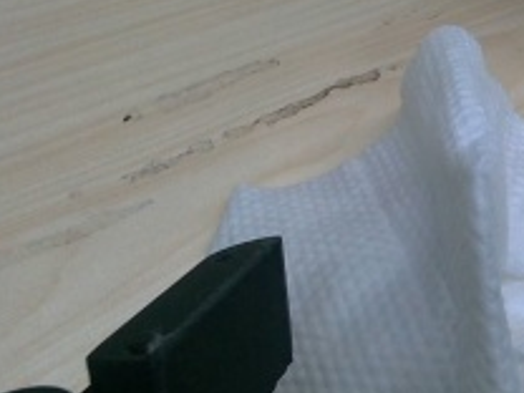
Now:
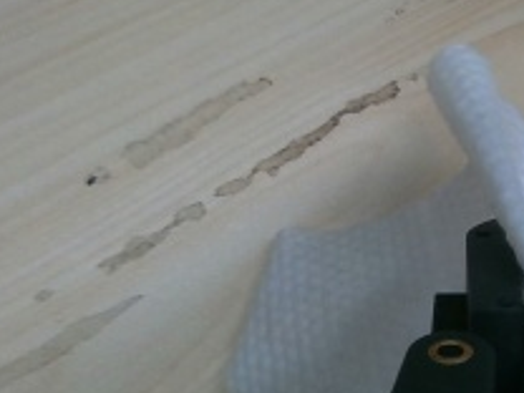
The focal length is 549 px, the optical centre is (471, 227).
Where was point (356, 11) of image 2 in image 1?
[353, 20]
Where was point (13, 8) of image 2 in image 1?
[90, 1]
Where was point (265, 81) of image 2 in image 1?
[274, 62]
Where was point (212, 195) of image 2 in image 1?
[221, 135]
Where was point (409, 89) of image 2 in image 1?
[388, 76]
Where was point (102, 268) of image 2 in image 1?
[125, 179]
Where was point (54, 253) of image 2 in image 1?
[89, 165]
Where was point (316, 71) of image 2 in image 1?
[315, 58]
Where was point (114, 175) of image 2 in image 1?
[146, 116]
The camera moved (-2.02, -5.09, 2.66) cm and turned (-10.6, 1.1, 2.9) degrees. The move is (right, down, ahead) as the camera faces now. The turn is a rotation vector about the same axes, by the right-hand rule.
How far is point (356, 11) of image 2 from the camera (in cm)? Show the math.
Same point in image 1: (353, 20)
Lens distortion: small
With the camera's turn undone = (353, 20) rotated by (10.6, -1.1, -2.9) degrees = (316, -100)
Shift in y = -100 - 11 = -111 px
Pixels from centre = -100 - 227 = -327 px
Depth = (focal length · move down - pixels from centre · move ahead) / shift = (549 · (-5.09) - (-327) · 2.66) / (-111) = (-2794.41 - (-869.82)) / (-111) = -1924.59 / (-111) = 17.3 cm
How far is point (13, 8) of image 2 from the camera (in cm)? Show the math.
Same point in image 1: (90, 1)
Lens distortion: small
With the camera's turn undone = (90, 1) rotated by (10.6, -1.1, -2.9) degrees = (20, -110)
Shift in y = -110 - 8 = -118 px
Pixels from centre = -110 - 227 = -337 px
Depth = (focal length · move down - pixels from centre · move ahead) / shift = (549 · (-5.09) - (-337) · 2.66) / (-118) = (-2794.41 - (-896.42)) / (-118) = -1897.99 / (-118) = 16.1 cm
